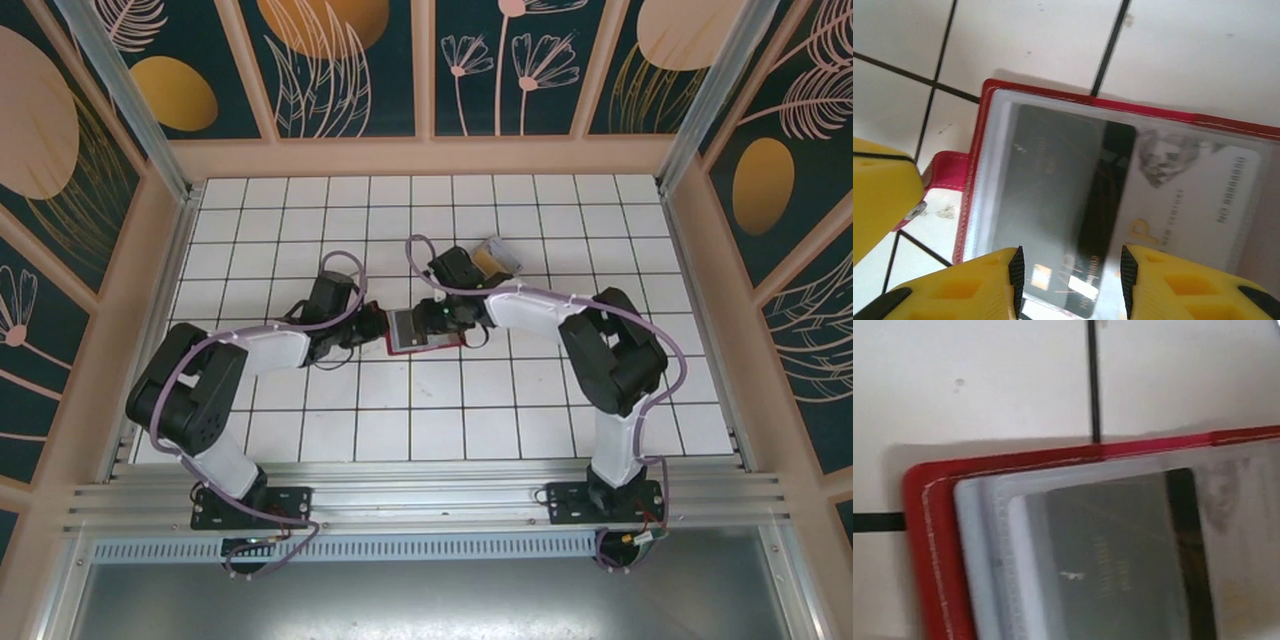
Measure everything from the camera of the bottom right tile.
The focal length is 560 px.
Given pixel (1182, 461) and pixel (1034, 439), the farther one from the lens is pixel (1182, 461).
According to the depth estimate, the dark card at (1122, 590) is 0.141 metres from the camera.
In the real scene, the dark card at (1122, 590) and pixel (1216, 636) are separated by 0.042 metres, point to point.
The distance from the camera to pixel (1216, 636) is 0.164 metres.
